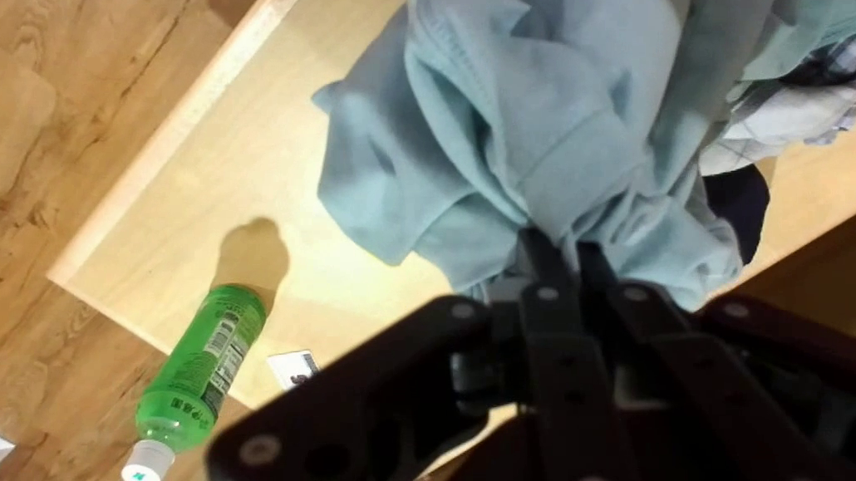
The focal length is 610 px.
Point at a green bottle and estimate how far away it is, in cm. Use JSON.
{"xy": [201, 373], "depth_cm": 53.6}
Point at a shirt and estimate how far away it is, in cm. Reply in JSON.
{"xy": [563, 102], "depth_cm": 15.6}
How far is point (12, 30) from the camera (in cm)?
110.5
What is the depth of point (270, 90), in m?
0.524
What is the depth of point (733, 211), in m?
0.458
